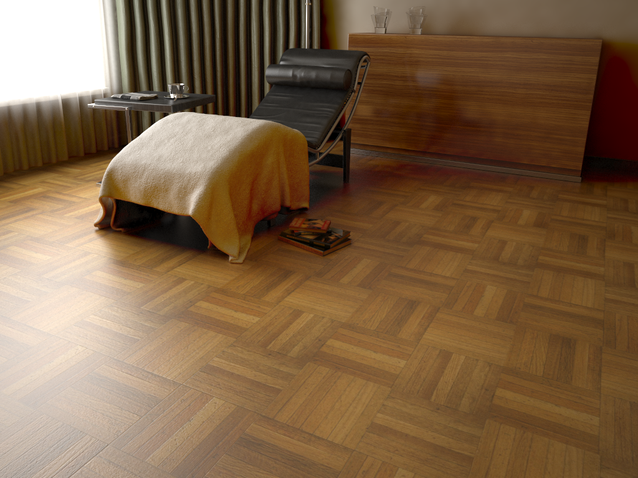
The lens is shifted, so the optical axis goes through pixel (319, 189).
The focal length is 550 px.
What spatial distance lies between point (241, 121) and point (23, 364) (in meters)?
1.40

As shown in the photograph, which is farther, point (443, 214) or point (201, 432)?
point (443, 214)

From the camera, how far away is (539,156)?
11.9 feet

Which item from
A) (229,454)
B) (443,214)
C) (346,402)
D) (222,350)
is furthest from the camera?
(443,214)

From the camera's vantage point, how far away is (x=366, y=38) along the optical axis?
3.98 meters

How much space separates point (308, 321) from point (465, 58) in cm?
248

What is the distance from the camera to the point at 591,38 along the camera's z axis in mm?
3501

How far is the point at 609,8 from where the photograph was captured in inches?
143

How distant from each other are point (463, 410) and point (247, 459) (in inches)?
22.6

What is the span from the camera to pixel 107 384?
1520mm

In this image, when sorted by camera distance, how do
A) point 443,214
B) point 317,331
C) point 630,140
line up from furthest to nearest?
1. point 630,140
2. point 443,214
3. point 317,331

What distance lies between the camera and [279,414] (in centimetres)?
142

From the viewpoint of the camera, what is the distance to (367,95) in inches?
161

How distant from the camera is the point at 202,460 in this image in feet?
4.15

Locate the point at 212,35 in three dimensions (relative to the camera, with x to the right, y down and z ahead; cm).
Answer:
(-82, -119, 423)

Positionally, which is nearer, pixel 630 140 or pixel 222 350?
pixel 222 350

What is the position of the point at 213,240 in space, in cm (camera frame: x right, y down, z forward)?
(-44, 21, 230)

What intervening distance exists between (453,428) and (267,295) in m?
0.86

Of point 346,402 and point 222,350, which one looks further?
point 222,350

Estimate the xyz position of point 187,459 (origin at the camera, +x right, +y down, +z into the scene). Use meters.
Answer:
(-0.30, 0.62, 1.27)

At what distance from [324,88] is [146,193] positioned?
1.46 meters

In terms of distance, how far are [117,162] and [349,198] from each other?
130 centimetres

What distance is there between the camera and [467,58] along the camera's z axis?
369 cm
